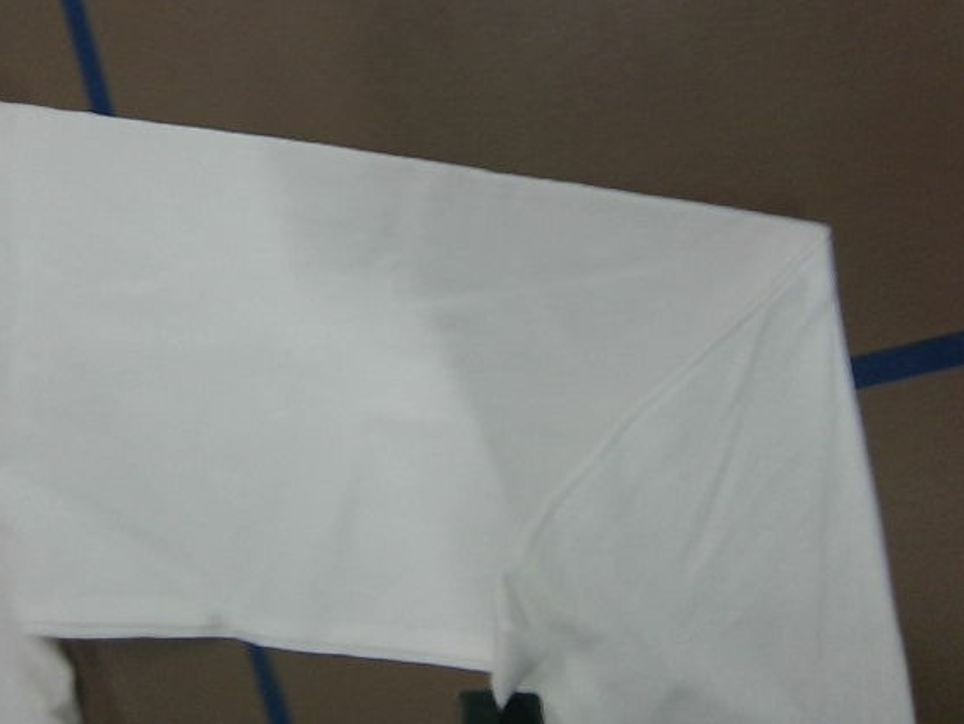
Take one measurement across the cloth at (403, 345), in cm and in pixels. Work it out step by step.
Real size: about 18.0 cm
Edge pixels: (350, 653), (435, 163)
Size in pixels = sqrt((435 - 350)^2 + (653 - 163)^2) = 497 px
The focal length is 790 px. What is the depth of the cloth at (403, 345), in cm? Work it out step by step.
Distance = focal length * real size / size in pixels = 790 * 18.0 / 497 = 28.6 cm
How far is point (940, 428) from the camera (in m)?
0.234
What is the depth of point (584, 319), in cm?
26.1
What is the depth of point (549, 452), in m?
0.264
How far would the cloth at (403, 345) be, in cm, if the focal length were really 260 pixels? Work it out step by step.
Distance = focal length * real size / size in pixels = 260 * 18.0 / 497 = 9.4 cm
